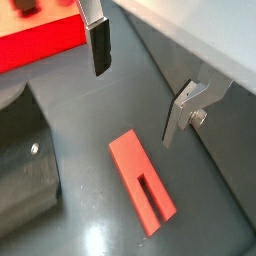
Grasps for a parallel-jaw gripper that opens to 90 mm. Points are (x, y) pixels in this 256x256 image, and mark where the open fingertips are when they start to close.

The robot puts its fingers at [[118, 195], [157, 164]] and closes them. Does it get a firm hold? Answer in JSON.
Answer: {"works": true}

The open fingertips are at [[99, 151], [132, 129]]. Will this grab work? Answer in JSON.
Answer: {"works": false, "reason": "off_balance"}

